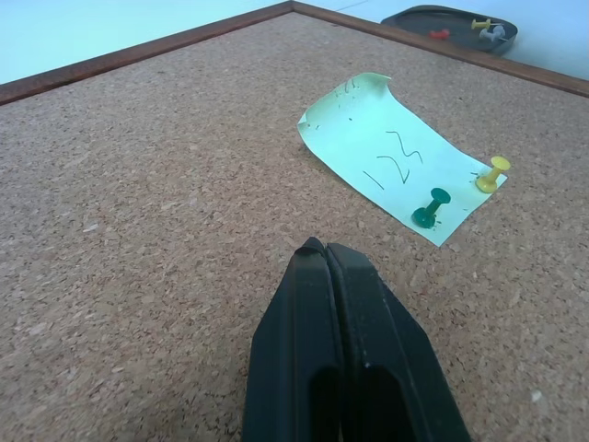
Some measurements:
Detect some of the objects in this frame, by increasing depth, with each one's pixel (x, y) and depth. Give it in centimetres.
1. cork board: [155, 210]; 12.4 cm
2. green push pin: [424, 217]; 12.4 cm
3. yellow push pin: [487, 184]; 13.7 cm
4. green sticky note: [359, 130]; 15.2 cm
5. red push pin: [444, 34]; 26.4 cm
6. white push pin: [499, 30]; 26.9 cm
7. black tray: [420, 19]; 29.2 cm

